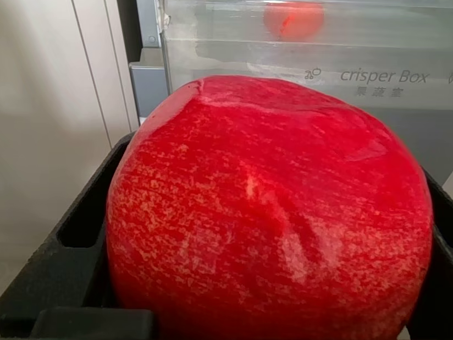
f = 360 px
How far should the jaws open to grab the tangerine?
1.4 inches
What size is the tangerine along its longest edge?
2.2 inches
